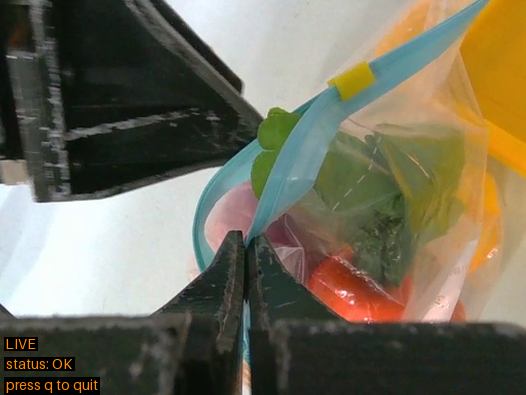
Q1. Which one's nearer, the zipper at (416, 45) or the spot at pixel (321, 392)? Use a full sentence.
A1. Measured from the camera, the closer of the zipper at (416, 45) and the spot at pixel (321, 392) is the spot at pixel (321, 392).

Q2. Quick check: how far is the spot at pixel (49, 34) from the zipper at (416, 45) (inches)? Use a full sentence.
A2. From the spot at pixel (49, 34) to the zipper at (416, 45) it is 5.0 inches.

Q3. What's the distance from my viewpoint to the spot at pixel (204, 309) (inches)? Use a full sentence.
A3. In camera coordinates, the spot at pixel (204, 309) has a depth of 3.3 inches.

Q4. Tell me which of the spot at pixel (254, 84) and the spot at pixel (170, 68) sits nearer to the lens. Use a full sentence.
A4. Depth-wise, of the spot at pixel (254, 84) and the spot at pixel (170, 68), the nearer is the spot at pixel (170, 68).

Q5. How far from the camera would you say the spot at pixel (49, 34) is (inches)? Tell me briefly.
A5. The depth of the spot at pixel (49, 34) is 4.4 inches.

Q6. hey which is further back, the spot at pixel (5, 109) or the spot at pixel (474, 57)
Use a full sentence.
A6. In this photo, of the spot at pixel (5, 109) and the spot at pixel (474, 57), the more distant one is the spot at pixel (474, 57).

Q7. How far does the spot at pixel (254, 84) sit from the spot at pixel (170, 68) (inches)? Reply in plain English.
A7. Straight-line distance, the spot at pixel (170, 68) to the spot at pixel (254, 84): 11.0 inches.

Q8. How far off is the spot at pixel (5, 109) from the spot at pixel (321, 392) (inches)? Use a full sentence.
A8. The distance from the spot at pixel (321, 392) to the spot at pixel (5, 109) is 4.9 inches.

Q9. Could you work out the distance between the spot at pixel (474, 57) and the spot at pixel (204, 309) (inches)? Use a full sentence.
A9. As the crow flies, the spot at pixel (474, 57) to the spot at pixel (204, 309) is 12.9 inches.

